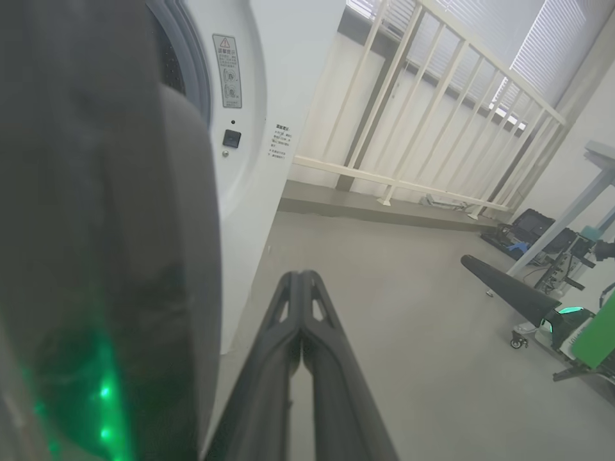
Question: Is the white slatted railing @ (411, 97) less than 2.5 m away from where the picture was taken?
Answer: Yes

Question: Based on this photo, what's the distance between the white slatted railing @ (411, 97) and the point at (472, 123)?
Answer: 0.48 m

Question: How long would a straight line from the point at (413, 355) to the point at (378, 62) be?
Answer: 1.10 m

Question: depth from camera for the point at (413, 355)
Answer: 0.86 m

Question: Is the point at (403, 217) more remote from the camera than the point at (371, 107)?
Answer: Yes

